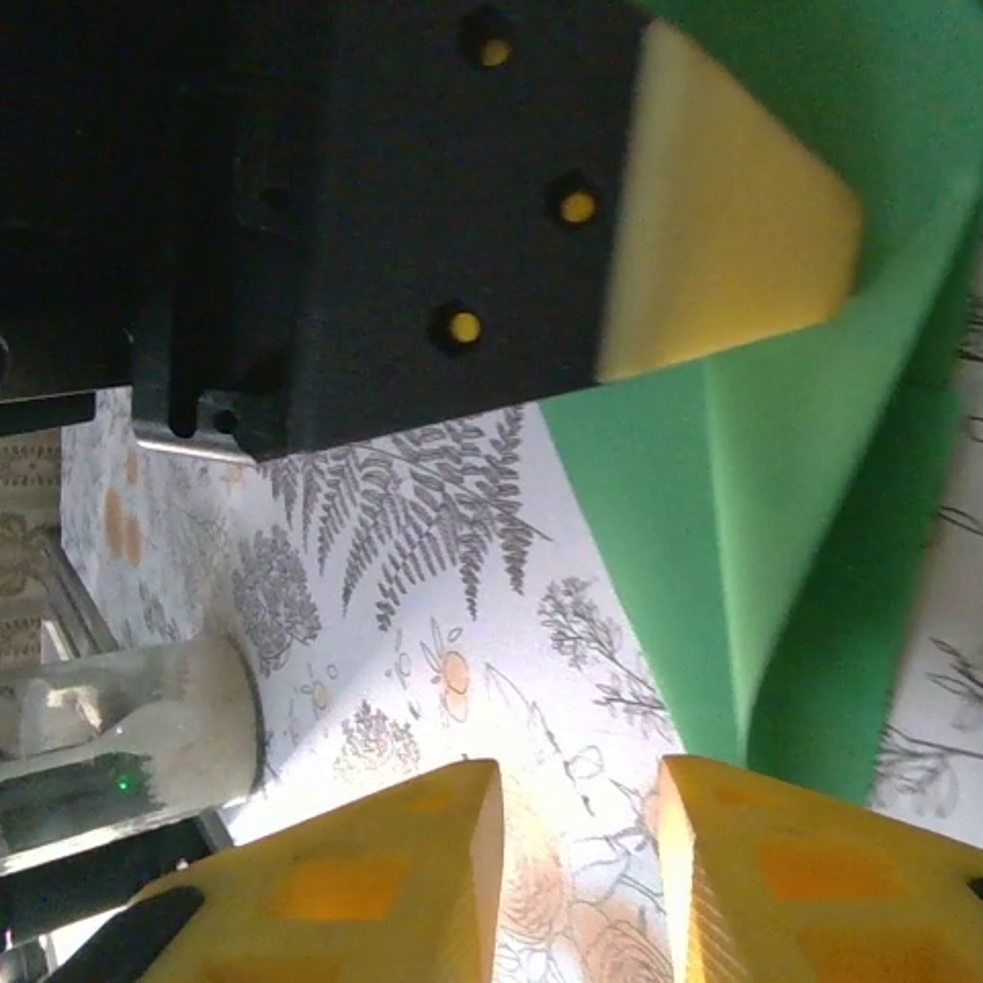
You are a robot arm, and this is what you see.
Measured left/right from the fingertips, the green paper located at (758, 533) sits 2.8 centimetres right.
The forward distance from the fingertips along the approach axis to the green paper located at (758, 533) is 4.1 centimetres.
